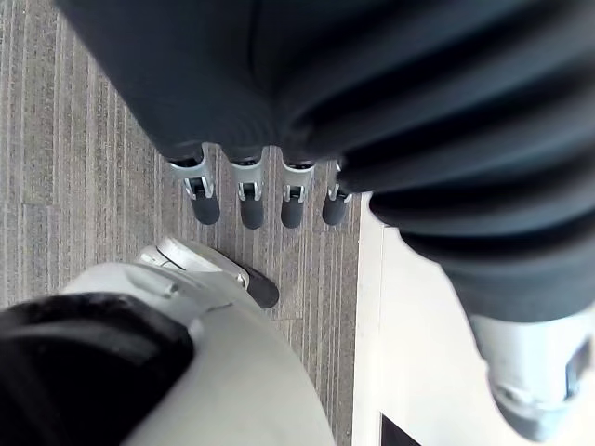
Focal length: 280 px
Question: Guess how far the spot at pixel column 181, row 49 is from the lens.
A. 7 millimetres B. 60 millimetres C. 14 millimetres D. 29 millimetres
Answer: B

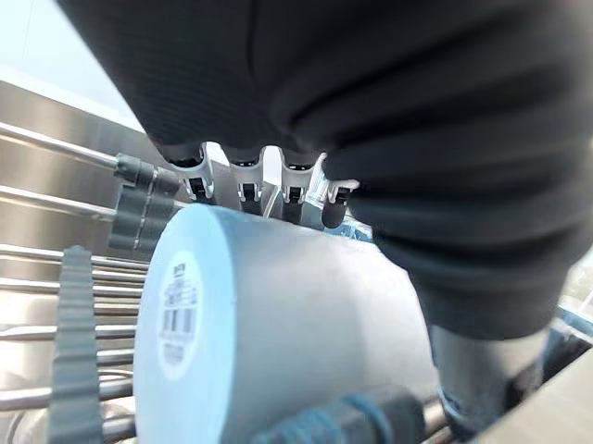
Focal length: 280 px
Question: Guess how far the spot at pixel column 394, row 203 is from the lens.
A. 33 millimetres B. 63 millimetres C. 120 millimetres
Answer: B

